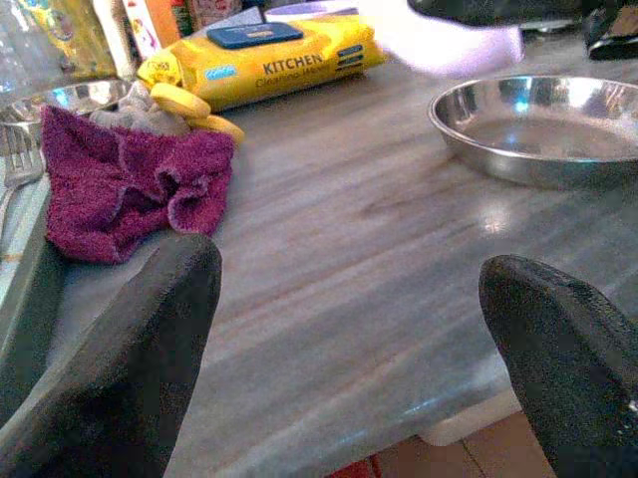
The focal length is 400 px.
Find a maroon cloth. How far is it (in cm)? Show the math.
Pixel: (116, 179)
Edge pixels: (50, 181), (224, 208)
Size in the image = √((224 − 50)² + (208 − 181)²) = 176 px
Physical size ≈ 10.0 cm
Distance = focal length × physical size / size in the image = 400 × 10.0 / 176 = 22.7 cm
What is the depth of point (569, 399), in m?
0.067
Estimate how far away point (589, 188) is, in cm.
22.5
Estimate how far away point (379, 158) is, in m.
0.278
